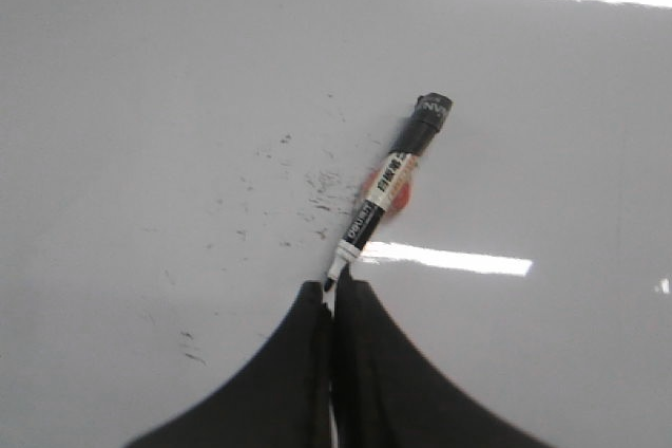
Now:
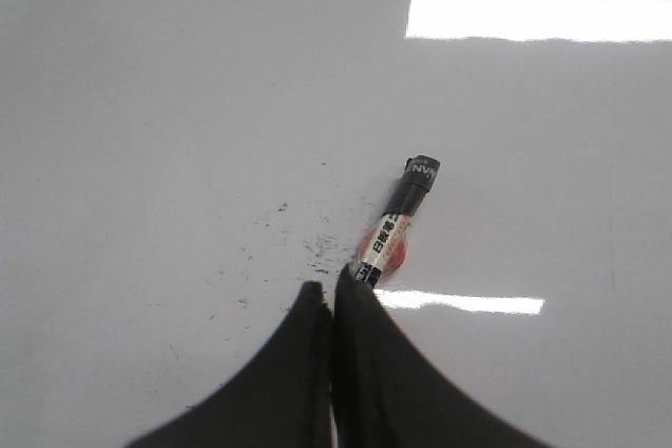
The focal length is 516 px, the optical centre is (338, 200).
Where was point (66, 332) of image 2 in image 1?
[60, 253]
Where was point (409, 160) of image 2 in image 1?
[421, 97]
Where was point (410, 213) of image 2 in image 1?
[418, 153]
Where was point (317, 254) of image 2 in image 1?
[319, 189]
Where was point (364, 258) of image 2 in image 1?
[368, 196]
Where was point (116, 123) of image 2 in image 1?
[113, 39]
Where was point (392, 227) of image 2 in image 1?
[399, 166]
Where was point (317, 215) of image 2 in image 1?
[320, 149]
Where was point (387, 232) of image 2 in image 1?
[393, 171]
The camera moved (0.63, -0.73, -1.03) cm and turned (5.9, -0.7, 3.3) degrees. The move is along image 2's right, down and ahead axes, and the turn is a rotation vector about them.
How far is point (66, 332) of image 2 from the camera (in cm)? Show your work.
In image 1: (60, 253)
Lens distortion: small
With the camera's turn undone = (60, 253) rotated by (-5.9, 0.7, -3.3) degrees = (68, 323)
Parallax in y = 323 - 332 = -9 px, too small to triangulate
Depth ≈ 33.0 cm
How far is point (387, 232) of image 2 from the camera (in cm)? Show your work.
In image 1: (393, 171)
Lens distortion: small
With the camera's turn undone = (393, 171) rotated by (-5.9, 0.7, -3.3) degrees = (399, 221)
Parallax in x = 399 - 387 = 12 px
Pixels from centre = 399 - 338 = 61 px
Depth = (focal length × move right - pixels from centre × move ahead) / parallax = (516 × 0.63 - 61 × (-1.03)) / 12 = (325.08 - (-62.83)) / 12 = 387.91 / 12 = 32.3 cm
